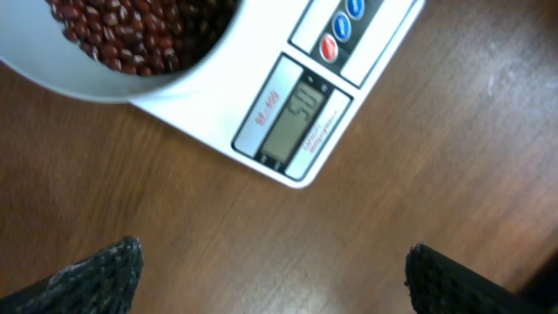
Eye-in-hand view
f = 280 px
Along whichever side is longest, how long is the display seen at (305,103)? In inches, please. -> 2.0 inches
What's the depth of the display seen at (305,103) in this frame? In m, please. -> 0.181 metres
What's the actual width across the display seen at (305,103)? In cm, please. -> 1.9 centimetres
